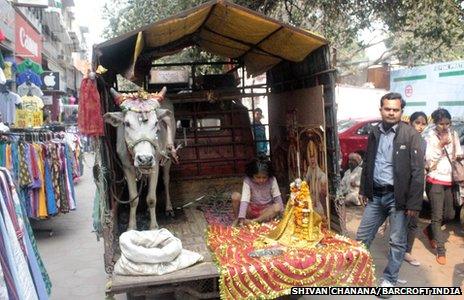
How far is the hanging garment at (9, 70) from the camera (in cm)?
859.0
